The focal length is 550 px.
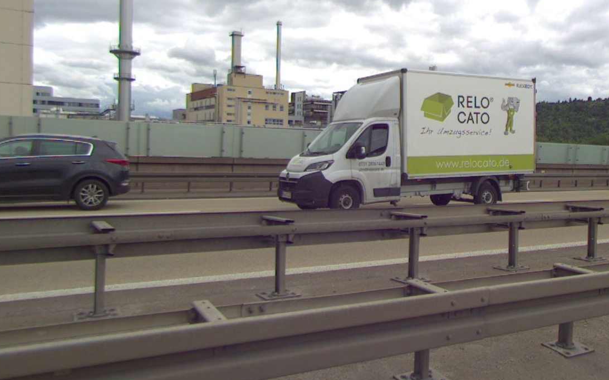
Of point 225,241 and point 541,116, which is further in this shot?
point 541,116

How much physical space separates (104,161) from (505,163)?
9.60 metres

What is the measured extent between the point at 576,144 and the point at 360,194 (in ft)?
66.4

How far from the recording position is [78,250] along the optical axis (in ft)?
14.2

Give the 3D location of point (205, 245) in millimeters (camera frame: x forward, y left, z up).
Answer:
(4733, 805, -436)

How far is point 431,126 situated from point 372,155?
1.67 meters

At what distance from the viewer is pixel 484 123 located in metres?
13.1

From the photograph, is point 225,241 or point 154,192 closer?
point 225,241

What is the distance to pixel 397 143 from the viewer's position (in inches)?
462

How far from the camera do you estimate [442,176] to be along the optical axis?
1310 centimetres

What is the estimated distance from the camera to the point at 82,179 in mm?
12924

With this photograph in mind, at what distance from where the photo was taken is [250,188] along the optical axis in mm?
17858

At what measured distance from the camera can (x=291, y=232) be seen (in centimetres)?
462

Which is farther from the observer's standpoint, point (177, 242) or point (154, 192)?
point (154, 192)

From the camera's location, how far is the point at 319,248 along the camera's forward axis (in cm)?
727

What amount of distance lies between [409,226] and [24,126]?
14682 mm

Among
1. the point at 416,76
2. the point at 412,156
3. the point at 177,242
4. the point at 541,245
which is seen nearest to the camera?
the point at 177,242

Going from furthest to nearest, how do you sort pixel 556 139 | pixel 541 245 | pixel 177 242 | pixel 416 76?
1. pixel 556 139
2. pixel 416 76
3. pixel 541 245
4. pixel 177 242

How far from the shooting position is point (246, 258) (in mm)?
6599

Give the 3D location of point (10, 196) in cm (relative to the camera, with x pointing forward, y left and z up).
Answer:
(1239, 604, -12)

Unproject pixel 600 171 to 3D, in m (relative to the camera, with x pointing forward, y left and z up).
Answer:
(26.08, -14.99, 0.86)

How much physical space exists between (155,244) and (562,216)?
190 inches

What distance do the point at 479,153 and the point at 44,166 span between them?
32.3 ft
